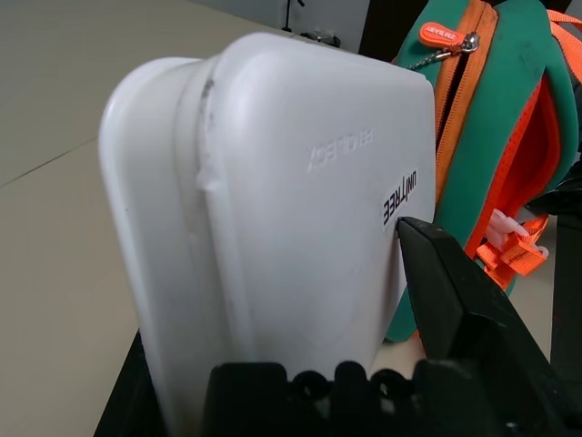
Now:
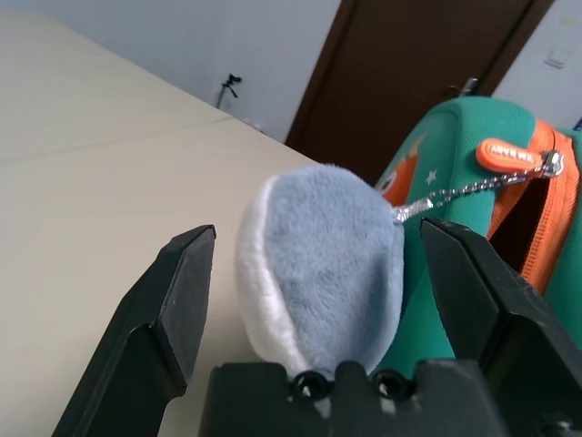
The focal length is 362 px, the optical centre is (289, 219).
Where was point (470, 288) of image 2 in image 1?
on the gripper
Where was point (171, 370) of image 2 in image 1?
on the gripper
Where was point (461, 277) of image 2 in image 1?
on the gripper
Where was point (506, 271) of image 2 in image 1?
on the gripper
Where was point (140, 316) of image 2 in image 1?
on the gripper
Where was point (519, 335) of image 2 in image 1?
on the gripper
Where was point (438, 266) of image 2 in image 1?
on the gripper
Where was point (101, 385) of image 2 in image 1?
on the gripper
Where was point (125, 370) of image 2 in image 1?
on the gripper
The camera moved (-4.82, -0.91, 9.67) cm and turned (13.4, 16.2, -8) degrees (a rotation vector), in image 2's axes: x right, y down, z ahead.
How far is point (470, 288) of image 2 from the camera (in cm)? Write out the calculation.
Match in image 1: it moves with the camera, so can't triangulate
Estimated depth ≈ 8.9 cm
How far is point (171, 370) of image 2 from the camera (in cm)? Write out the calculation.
Match in image 1: it moves with the camera, so can't triangulate
Estimated depth ≈ 8.4 cm
